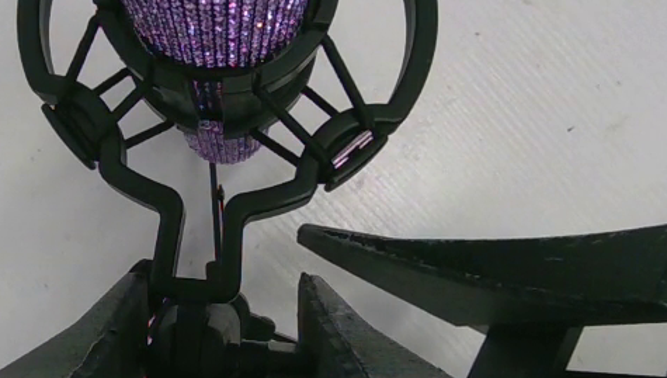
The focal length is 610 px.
the spot at pixel [362, 311] camera distance (centimeters): 31.6
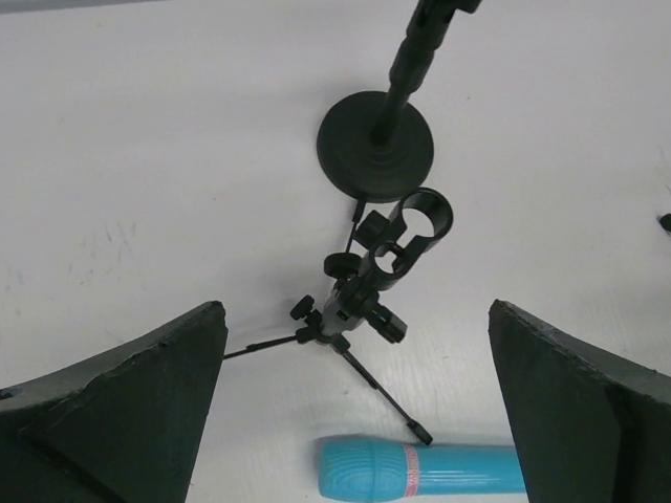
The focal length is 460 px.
the spot at pixel [200, 339] camera distance (centimeters): 12.6
